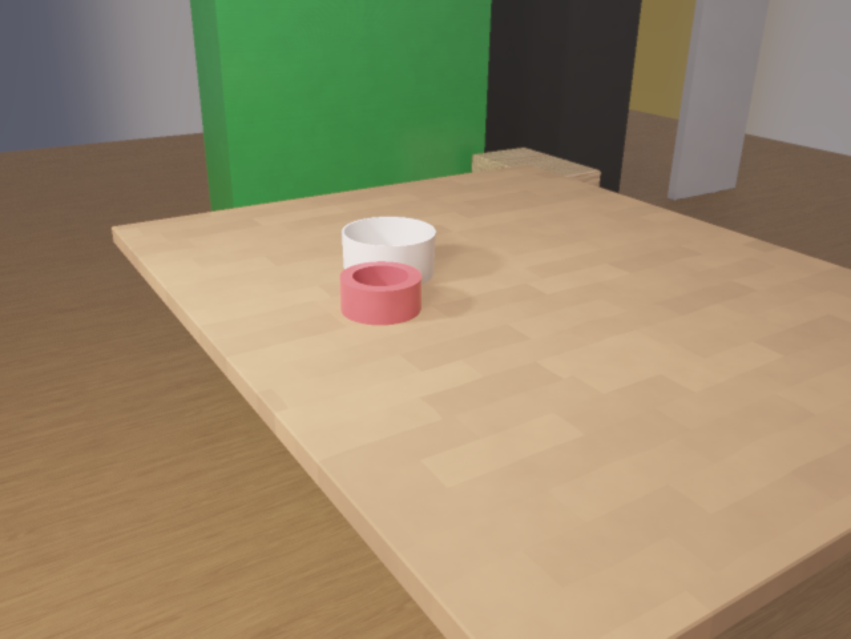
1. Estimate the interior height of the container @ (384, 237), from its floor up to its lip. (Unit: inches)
2.5 in
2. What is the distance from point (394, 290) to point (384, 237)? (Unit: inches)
9.9 in
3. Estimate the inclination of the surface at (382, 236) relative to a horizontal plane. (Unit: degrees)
89°
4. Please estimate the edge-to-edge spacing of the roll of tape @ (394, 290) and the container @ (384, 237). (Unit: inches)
0.4 in
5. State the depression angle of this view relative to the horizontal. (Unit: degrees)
25°
